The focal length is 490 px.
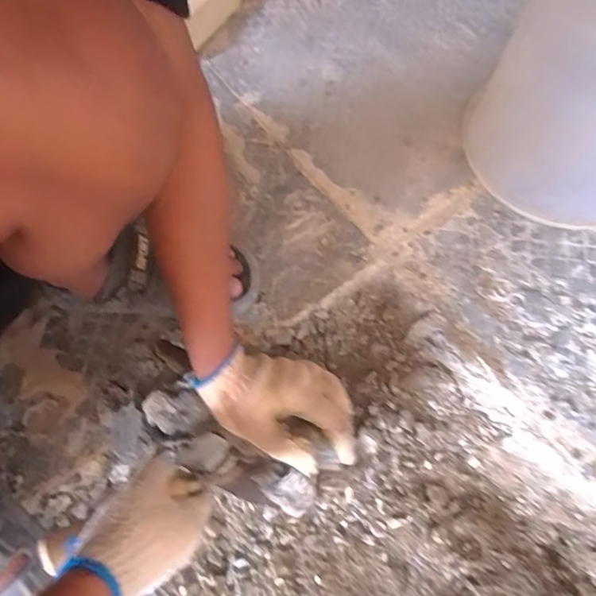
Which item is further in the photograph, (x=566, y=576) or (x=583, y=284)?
(x=583, y=284)

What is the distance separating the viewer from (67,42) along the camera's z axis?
17.0cm

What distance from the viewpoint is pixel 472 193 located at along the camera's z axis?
0.645 metres

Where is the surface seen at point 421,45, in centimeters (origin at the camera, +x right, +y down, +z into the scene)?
(18.7, -38.3, 74.3)

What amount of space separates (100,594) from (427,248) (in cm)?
48.9

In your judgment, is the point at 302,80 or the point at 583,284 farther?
the point at 302,80

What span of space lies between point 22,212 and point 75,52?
3.24 inches

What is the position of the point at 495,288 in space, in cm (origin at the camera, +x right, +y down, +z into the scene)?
(23.9, -1.1, 59.3)

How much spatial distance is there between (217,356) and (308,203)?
0.268 m

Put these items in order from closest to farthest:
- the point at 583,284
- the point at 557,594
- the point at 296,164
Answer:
1. the point at 557,594
2. the point at 583,284
3. the point at 296,164

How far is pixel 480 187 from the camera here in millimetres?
645

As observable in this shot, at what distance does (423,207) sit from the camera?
641 millimetres

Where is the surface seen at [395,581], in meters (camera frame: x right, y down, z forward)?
(0.104, 0.303, 0.523)

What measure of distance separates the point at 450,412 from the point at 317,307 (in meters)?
0.197

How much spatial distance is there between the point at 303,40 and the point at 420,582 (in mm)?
764

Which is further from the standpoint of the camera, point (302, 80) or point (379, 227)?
point (302, 80)

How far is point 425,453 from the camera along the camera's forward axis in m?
0.555

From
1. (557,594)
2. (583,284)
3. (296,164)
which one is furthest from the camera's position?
(296,164)

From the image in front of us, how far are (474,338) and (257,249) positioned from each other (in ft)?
0.935

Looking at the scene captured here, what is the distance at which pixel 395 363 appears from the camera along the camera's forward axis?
1.913 ft

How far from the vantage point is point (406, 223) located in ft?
2.080

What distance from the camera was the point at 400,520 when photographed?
0.524 m

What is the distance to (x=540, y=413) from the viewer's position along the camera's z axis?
53.3 cm
